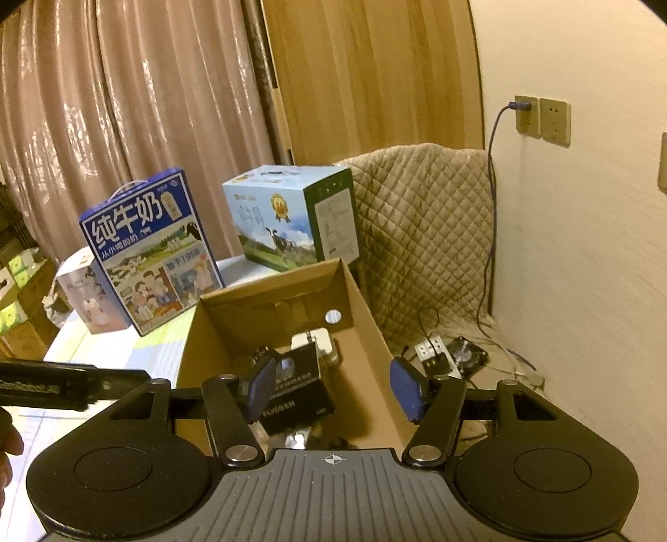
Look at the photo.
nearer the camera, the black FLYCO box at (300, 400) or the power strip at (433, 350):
the black FLYCO box
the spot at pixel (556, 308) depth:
57.8 cm
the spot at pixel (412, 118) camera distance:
65.0 cm
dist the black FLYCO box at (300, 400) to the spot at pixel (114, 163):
161.5 cm
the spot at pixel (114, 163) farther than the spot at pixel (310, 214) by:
72.0 cm
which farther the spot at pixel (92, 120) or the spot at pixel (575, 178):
the spot at pixel (92, 120)
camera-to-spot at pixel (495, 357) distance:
76.2 cm
